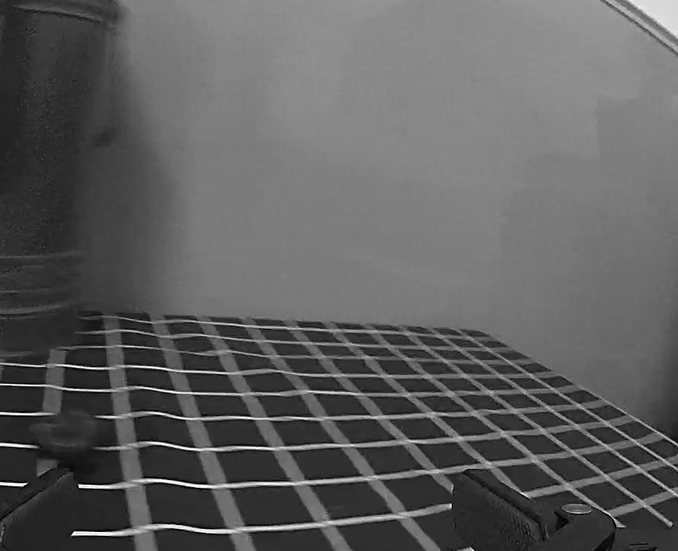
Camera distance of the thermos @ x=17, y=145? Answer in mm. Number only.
351
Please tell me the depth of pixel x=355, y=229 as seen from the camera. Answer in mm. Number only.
648
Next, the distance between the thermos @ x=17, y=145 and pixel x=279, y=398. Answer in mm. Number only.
269
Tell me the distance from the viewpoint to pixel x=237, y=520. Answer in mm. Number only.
258
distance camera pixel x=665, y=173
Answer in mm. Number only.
891
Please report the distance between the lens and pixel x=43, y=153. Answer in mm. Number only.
369
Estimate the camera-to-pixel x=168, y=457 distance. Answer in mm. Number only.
300
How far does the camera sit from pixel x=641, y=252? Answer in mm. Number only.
896
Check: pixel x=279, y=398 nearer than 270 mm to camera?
nope
